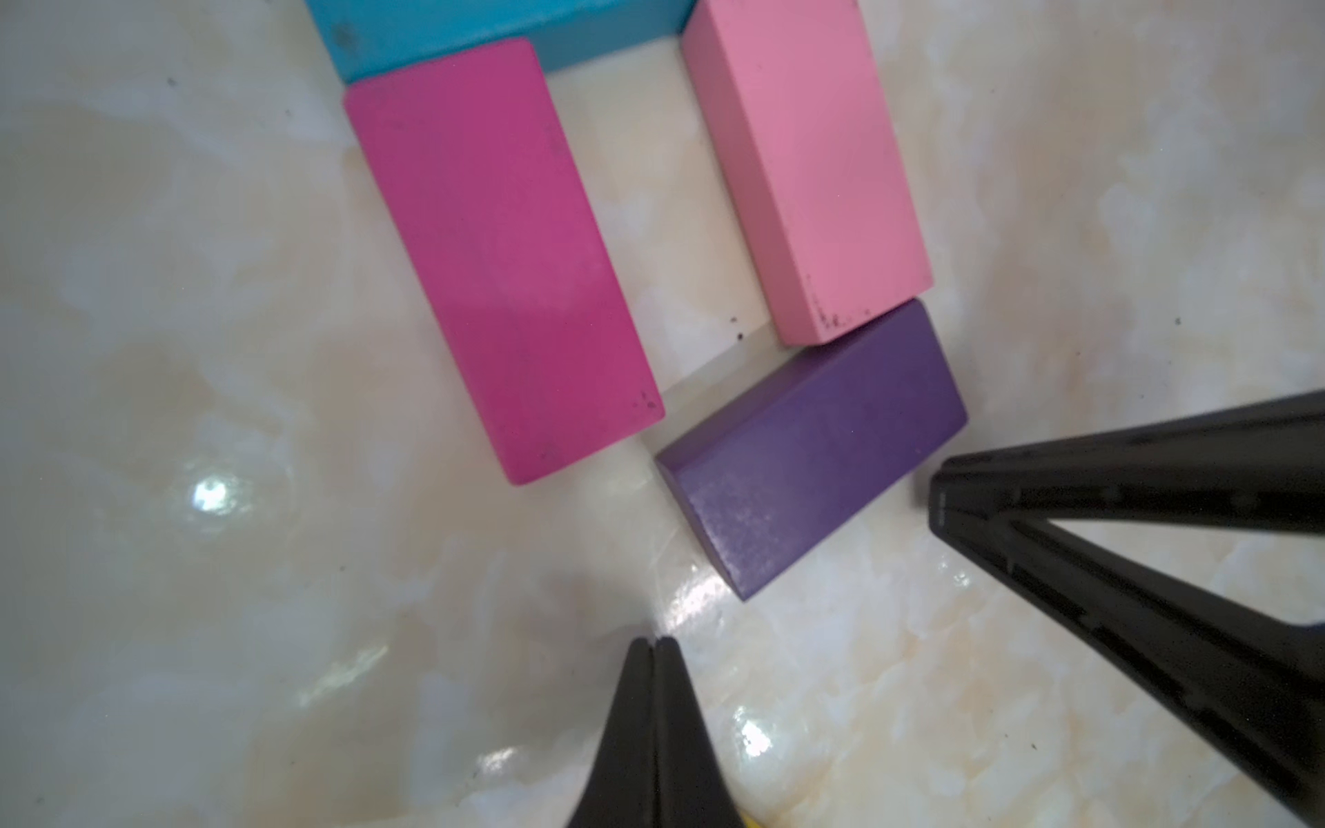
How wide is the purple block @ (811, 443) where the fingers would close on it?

Around 3.1 cm

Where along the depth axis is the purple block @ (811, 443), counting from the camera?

Around 9.0 cm

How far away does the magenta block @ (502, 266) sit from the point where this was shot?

Around 7.2 cm

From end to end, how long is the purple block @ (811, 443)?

Around 6.1 cm

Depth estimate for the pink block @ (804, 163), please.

Around 8.3 cm

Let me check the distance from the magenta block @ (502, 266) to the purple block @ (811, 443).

Around 6.3 cm

